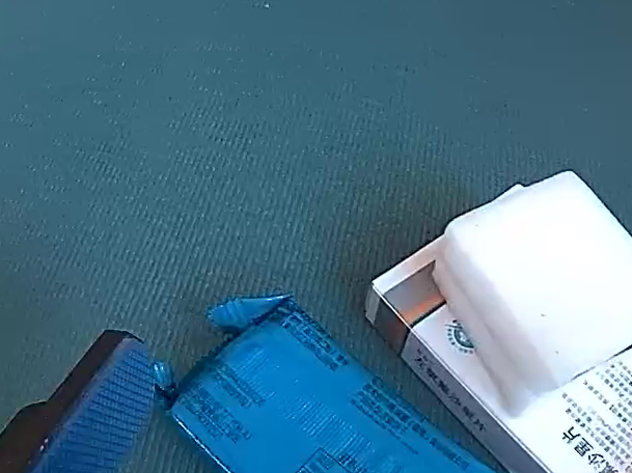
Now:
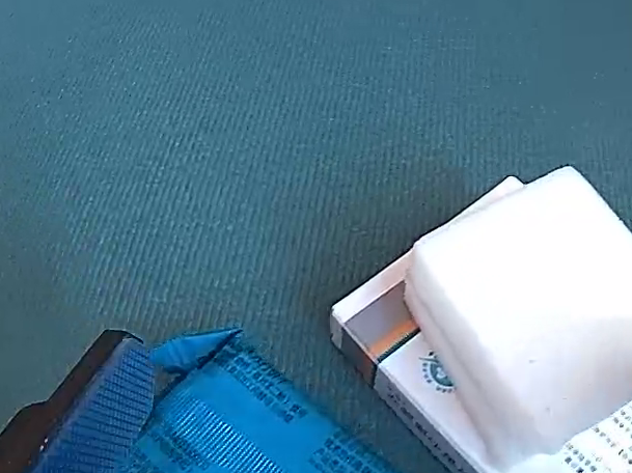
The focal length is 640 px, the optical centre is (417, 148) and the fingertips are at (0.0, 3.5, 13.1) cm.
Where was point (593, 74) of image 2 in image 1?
[586, 107]
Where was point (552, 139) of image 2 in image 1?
[549, 159]
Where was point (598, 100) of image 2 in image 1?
[588, 130]
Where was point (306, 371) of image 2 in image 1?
[344, 334]
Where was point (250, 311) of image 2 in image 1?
[290, 286]
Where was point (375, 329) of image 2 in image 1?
[406, 301]
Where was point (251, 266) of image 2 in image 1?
[291, 247]
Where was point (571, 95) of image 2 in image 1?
[564, 125]
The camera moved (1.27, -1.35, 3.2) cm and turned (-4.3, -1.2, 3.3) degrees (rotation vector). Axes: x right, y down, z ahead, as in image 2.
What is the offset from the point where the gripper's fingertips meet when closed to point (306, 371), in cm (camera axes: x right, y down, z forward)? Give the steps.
In image 1: (344, 334)
Lens distortion: large, but it has little effect on this depth
Corrected for the turn = (344, 334) rotated by (4.3, 1.2, -3.3) degrees = (368, 286)
Disparity in y = 286 - 371 = -85 px
Pixels from centre = 286 - 148 = 138 px
Depth = (focal length * move down - pixels from centre * move ahead) / disparity = (640 * (-1.35) - 138 * 3.2) / (-85) = (-864 - 441.6) / (-85) = -1305.6 / (-85) = 15.4 cm
Right of the camera ~ -2.8 cm
Down from the camera ~ 5.7 cm
Offset = (right, down, depth) - fingertips = (-2.8, 5.7, 15.4) - (0.0, 3.5, 13.1) = (-2.8, 2.2, 2.3) cm
Is that point where the fingertips would close? no
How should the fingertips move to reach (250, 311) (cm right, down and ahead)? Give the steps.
In image 1: (290, 286)
Lens distortion: small
Corrected for the turn = (290, 286) rotated by (4.3, 1.2, -3.3) degrees = (312, 243)
Disparity in y = 243 - 311 = -68 px
Pixels from centre = 243 - 148 = 95 px
Depth = (focal length * move down - pixels from centre * move ahead) / disparity = (640 * (-1.35) - 95 * 3.2) / (-68) = (-864 - 304) / (-68) = -1168 / (-68) = 17.2 cm
Right of the camera ~ -4.7 cm
Down from the camera ~ 4.6 cm
Offset = (right, down, depth) - fingertips = (-4.7, 4.6, 17.2) - (0.0, 3.5, 13.1) = (-4.7, 1.1, 4.1) cm
Is that point where the fingertips would close? no
